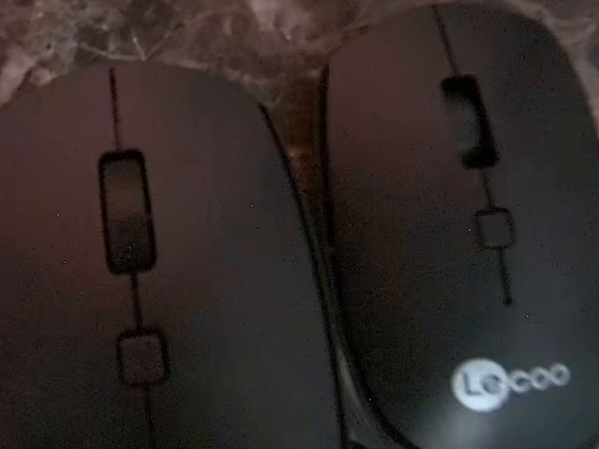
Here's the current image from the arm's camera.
Question: Guess how far the surface at [352, 290] is from the lens.
Answer: 10.9cm.

Question: which one closer to camera, the surface at [83, 383] or the surface at [579, 145]?
Answer: The surface at [83, 383].

Question: From the camera, how far is the surface at [453, 258]?
Answer: 11.1cm.

Question: Relative to the surface at [310, 440], how far back does the surface at [461, 37] sit?
Answer: 3.5cm.

Question: What's the distance to the surface at [402, 154] from the camera position?
Answer: 11.0cm.

Question: How far is the surface at [83, 383] to the surface at [453, 258]?
Answer: 7.3cm.

